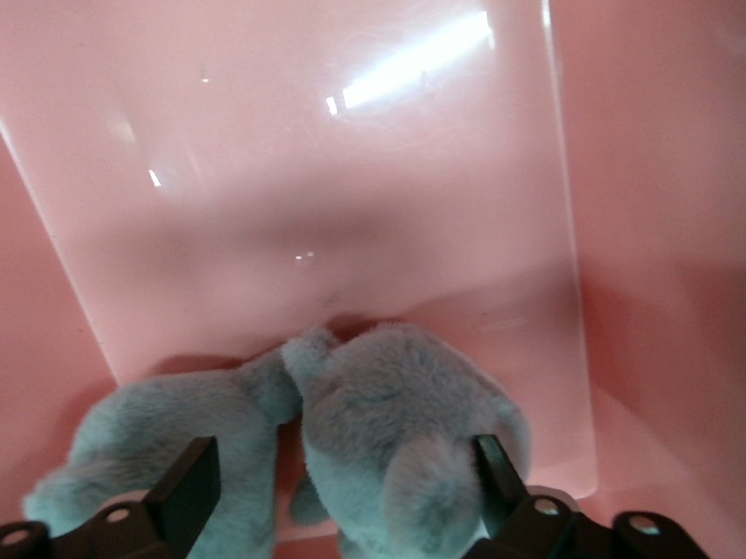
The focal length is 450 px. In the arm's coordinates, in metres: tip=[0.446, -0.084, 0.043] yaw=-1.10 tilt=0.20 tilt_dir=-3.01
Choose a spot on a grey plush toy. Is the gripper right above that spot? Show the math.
Grey plush toy: at (396, 450)
Spot straight below the gripper: (346, 445)
Offset right in the picture ≈ 0.018 m
Offset up in the picture ≈ 0.014 m
Picture right, in the arm's axes = (cos(yaw), sin(yaw)) = (cos(-1.10), sin(-1.10)) = (0.454, -0.891)
Picture up, in the arm's axes = (-sin(yaw), cos(yaw)) = (0.891, 0.454)
Move = offset right * picture right + offset up * picture up = 0.018 * (0.454, -0.891) + 0.014 * (0.891, 0.454) = (0.021, -0.010) m
Goal = tip + move = (0.446, -0.084) + (0.021, -0.010) = (0.467, -0.094) m
Length of the move = sqrt(0.021^2 + (-0.010)^2) = 0.023 m
Lined up (within 0.02 m)? 0.023 >= 0.02, so no
